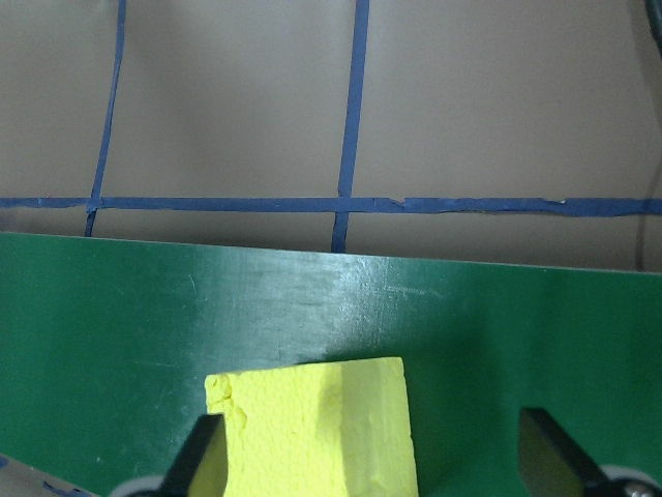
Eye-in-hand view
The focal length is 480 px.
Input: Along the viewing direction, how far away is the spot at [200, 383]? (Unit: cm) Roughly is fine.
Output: 26
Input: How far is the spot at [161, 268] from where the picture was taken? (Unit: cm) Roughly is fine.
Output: 28
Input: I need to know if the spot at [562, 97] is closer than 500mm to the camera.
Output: yes
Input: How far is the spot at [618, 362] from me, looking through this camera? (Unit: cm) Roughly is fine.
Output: 18
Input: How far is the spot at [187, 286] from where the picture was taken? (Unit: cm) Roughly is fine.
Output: 27
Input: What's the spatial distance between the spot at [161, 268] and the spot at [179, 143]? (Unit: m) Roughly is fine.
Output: 0.14
